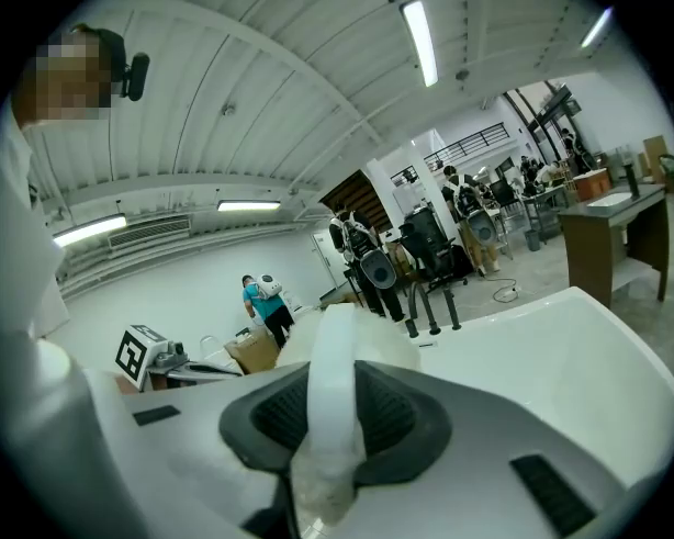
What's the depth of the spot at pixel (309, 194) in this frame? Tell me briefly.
Maybe 3.52 m.
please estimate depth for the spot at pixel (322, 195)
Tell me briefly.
Somewhere near 3.57 m.
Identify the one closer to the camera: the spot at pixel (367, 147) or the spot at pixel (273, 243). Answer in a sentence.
The spot at pixel (367, 147) sits closer.
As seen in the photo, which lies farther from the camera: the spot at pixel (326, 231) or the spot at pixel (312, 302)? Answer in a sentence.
The spot at pixel (326, 231) sits farther back.
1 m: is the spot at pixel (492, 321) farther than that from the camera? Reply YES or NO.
NO
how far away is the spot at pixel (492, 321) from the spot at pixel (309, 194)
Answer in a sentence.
It's about 3.75 m.
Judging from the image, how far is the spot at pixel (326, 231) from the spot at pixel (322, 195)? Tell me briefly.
About 2.15 m.
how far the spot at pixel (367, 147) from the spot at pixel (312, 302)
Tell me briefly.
3.69 m or so.
